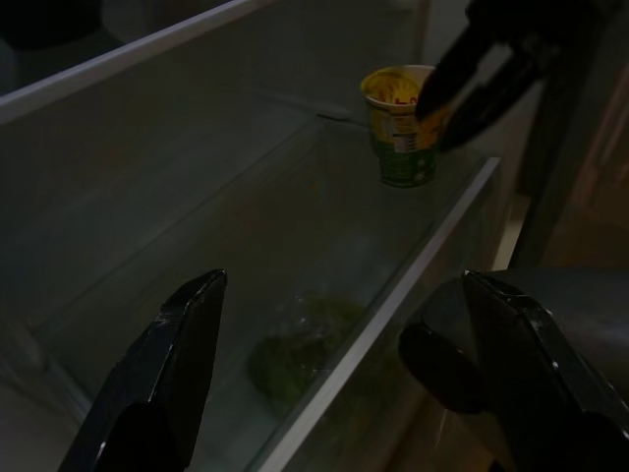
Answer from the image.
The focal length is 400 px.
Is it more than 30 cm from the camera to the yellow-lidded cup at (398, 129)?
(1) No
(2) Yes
(2) Yes
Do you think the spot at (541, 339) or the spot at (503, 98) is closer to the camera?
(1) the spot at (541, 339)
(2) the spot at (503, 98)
(1) the spot at (541, 339)
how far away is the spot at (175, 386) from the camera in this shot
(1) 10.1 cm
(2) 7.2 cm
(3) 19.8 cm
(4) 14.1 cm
(2) 7.2 cm
